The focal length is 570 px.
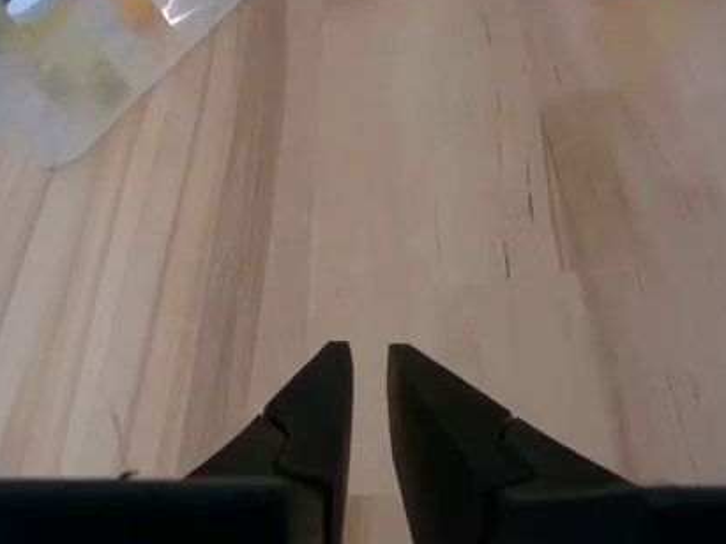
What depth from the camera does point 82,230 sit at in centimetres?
28.3

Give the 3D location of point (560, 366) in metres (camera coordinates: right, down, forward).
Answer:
(0.059, 0.028, 0.175)

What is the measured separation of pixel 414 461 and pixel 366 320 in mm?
119

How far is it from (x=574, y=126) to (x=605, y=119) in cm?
1.0

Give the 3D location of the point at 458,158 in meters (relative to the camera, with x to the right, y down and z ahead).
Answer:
(0.037, -0.045, 0.227)

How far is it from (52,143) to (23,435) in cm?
16.1

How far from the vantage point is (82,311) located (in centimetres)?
25.5

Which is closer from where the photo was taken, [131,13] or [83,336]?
[83,336]

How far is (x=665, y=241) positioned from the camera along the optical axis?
0.18m

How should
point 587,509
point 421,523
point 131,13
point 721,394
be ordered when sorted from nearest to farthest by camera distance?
point 587,509, point 421,523, point 721,394, point 131,13

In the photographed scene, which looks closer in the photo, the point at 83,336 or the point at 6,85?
the point at 83,336

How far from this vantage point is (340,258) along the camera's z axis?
0.728 ft

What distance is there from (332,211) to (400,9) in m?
0.12

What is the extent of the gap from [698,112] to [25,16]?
30.5 cm

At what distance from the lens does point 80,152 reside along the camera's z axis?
315 mm

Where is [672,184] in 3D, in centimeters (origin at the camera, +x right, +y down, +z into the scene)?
(10.1, -2.9, 19.3)

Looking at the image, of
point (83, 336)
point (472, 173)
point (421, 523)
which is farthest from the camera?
point (83, 336)

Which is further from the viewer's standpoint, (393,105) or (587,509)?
(393,105)

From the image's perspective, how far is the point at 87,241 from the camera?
278 mm

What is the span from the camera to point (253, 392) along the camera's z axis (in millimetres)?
205

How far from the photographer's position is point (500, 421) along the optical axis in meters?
0.07

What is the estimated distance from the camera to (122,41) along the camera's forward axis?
0.992ft

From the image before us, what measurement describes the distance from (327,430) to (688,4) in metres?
0.24
